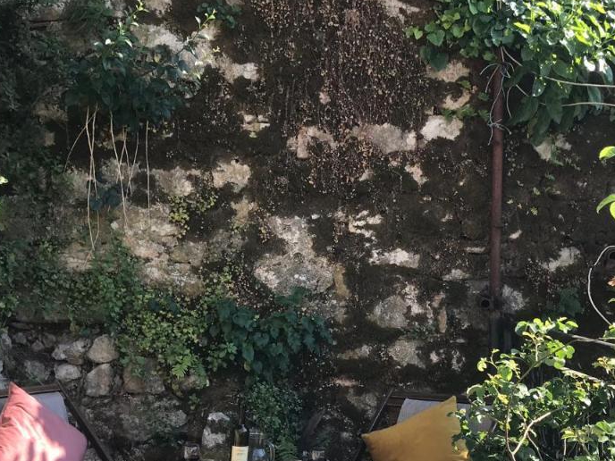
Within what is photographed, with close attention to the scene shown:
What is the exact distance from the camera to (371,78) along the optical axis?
393 cm

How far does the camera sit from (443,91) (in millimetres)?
3922

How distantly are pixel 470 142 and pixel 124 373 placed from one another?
1.94 meters

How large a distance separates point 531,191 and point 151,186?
1.77m

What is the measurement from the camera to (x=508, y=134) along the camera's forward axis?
387 centimetres

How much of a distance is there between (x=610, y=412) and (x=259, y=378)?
1754 millimetres

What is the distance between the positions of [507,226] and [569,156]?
0.43 metres

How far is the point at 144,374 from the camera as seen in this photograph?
381 centimetres

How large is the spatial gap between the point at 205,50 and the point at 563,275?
197 centimetres

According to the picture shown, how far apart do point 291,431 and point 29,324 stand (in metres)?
1.32

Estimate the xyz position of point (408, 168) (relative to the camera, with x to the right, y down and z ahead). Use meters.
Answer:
(0.47, -0.29, 3.91)

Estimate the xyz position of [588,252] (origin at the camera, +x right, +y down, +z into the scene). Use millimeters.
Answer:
(1303, 102, 3799)

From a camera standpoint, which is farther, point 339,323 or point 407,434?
point 339,323

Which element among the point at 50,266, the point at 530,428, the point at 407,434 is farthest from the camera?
the point at 50,266

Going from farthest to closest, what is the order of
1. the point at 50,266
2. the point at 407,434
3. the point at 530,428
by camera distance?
1. the point at 50,266
2. the point at 407,434
3. the point at 530,428

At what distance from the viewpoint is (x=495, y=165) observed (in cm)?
380

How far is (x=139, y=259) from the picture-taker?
3.89 meters

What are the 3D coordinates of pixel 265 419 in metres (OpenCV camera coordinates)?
(-0.19, 0.85, 3.69)

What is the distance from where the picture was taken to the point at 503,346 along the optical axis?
3751mm

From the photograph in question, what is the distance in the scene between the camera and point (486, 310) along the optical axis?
12.5 ft

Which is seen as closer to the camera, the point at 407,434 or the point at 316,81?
the point at 407,434

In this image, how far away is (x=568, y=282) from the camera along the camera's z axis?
3789 millimetres

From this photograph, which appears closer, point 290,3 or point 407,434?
point 407,434
